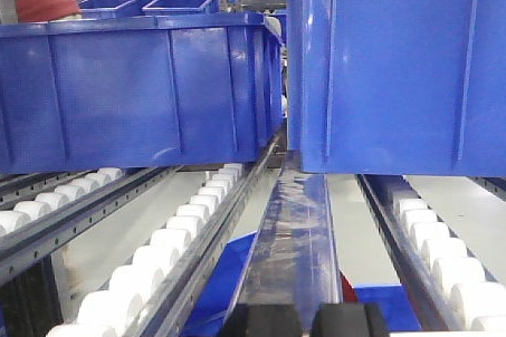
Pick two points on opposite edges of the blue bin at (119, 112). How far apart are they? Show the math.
Actual size ≈ 17.0 cm
Edge pixels: (115, 19), (122, 166)
Apparent size = sqrt((122 - 115)^2 + (166 - 19)^2) = 147 px
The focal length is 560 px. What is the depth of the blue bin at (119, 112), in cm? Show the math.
Distance from the camera = focal length * actual size / apparent size = 560 * 17.0 / 147 = 64.8 cm
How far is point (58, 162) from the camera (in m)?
0.669
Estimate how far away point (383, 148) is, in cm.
45.2
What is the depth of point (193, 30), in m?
0.626
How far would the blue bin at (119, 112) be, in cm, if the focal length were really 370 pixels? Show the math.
Distance from the camera = focal length * actual size / apparent size = 370 * 17.0 / 147 = 42.8 cm
